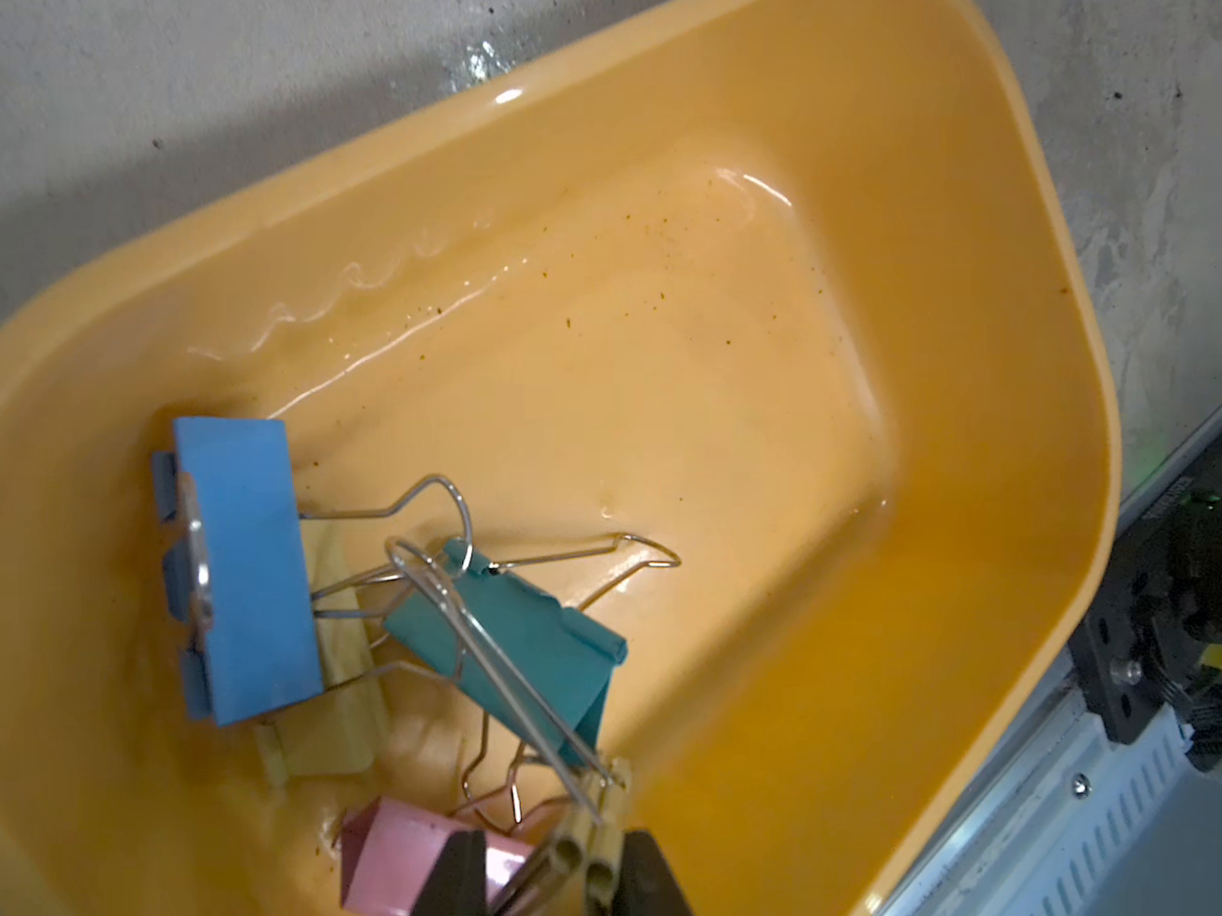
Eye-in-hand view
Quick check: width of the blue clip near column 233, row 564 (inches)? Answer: 1.0 inches
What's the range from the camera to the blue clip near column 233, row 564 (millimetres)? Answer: 111 millimetres
